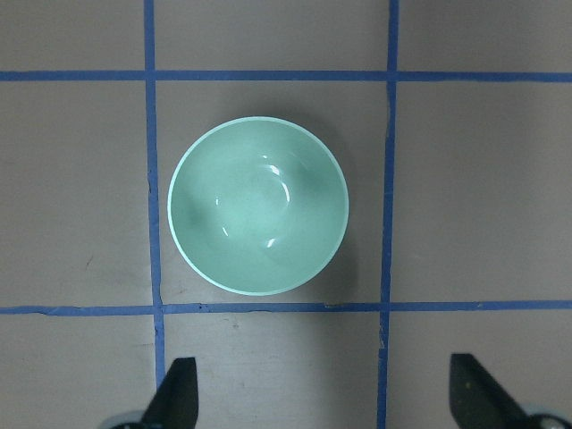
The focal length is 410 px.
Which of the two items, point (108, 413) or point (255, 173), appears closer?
point (255, 173)

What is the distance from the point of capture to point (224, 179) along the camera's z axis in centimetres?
41.1

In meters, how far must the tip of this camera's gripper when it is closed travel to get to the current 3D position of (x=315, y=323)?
0.293

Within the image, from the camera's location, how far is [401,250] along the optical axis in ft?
1.440

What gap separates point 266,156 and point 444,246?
20.9 centimetres

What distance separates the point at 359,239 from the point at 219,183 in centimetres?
15.6

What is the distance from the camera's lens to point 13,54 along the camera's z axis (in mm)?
415

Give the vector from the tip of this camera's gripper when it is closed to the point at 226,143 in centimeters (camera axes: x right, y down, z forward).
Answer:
(-6.9, -12.4, 21.7)

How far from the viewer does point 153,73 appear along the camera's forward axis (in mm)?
418

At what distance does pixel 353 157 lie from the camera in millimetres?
428

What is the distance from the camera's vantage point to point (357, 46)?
0.416 meters

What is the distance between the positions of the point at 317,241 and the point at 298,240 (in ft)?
0.093

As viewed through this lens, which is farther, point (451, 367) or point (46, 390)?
point (46, 390)

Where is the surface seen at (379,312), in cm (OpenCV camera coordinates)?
(9.8, 10.3, 44.6)

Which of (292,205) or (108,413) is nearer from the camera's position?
(292,205)

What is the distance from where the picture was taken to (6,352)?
0.446 m

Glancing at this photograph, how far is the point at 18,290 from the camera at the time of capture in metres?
0.440

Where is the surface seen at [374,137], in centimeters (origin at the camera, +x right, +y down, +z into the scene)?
(8.8, -8.1, 42.6)

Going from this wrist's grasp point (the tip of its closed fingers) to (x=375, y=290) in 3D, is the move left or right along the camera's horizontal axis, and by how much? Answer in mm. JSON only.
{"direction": "right", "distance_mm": 81}

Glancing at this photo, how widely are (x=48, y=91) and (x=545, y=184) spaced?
20.48 inches

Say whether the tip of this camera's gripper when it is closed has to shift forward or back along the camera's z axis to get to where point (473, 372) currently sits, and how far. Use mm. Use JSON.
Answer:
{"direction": "back", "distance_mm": 31}

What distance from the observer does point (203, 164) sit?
38.0cm

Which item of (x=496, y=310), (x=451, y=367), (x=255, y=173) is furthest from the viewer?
(x=496, y=310)

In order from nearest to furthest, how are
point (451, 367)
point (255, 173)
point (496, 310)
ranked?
point (451, 367) → point (255, 173) → point (496, 310)

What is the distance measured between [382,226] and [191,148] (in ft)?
0.689

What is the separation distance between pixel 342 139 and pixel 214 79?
14.3 cm

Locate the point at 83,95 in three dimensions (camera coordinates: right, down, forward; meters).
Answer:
(-0.208, -0.123, 0.420)
